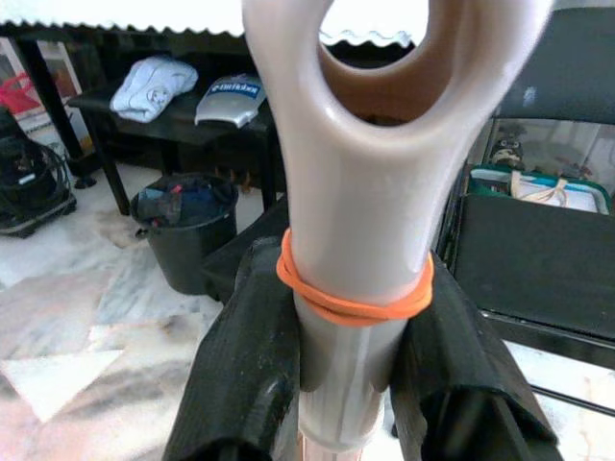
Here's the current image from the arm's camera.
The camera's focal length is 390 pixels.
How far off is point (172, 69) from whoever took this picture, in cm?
I'd estimate 108.8cm.
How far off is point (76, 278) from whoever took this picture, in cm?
I'd estimate 118.3cm.
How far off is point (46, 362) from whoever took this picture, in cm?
I'd estimate 95.5cm.
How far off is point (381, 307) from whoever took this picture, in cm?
I'd estimate 6.1cm.
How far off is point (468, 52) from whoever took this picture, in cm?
I'd estimate 6.4cm.
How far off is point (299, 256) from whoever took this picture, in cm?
I'd estimate 6.1cm.
